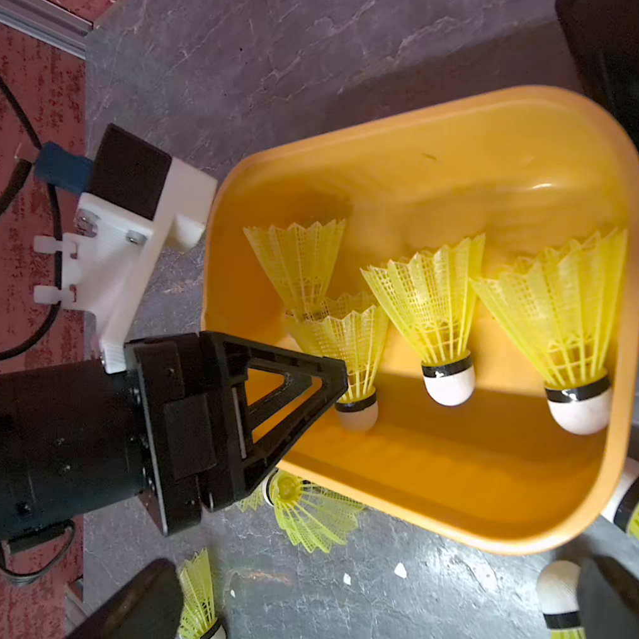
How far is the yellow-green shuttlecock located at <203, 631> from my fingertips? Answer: Roughly 361 millimetres.
